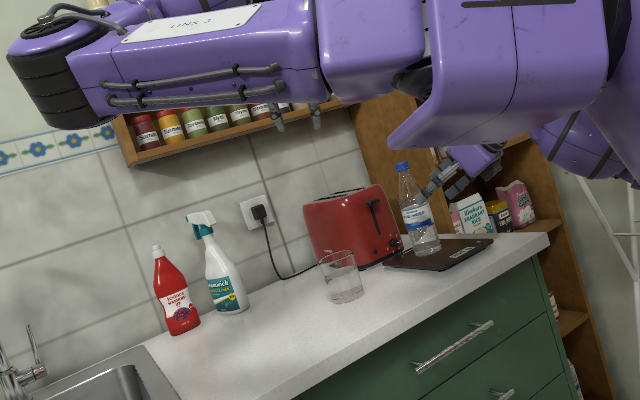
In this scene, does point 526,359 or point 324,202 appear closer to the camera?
point 526,359

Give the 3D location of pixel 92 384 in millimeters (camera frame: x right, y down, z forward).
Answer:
(-496, 402, 1032)

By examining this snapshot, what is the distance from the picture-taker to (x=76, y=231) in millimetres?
1149

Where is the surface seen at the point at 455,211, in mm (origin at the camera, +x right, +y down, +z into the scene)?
(416, 35, 1454)

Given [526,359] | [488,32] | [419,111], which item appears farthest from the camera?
[526,359]

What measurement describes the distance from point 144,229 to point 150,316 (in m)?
0.223

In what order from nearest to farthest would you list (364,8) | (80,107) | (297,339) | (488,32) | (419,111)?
1. (488,32)
2. (419,111)
3. (364,8)
4. (80,107)
5. (297,339)

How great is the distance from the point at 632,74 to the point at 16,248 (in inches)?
47.45

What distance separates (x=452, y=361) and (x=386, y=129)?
2.347 feet

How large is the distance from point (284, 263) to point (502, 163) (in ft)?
2.794

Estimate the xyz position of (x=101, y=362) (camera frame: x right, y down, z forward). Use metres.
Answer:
(-0.519, 0.386, 1.123)

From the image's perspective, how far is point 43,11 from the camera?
115.5 centimetres

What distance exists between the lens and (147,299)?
1.212 meters

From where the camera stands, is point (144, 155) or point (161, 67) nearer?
point (161, 67)

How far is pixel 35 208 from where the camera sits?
3.650 feet

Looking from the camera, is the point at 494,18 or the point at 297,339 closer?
the point at 494,18

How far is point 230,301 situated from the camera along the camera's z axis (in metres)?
1.160

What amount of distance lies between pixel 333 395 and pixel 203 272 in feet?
2.007

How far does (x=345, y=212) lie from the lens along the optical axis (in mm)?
1167

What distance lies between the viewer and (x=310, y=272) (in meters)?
1.353

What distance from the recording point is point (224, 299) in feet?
3.833

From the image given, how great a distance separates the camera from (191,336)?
43.58 inches

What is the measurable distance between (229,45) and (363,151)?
117.6 centimetres
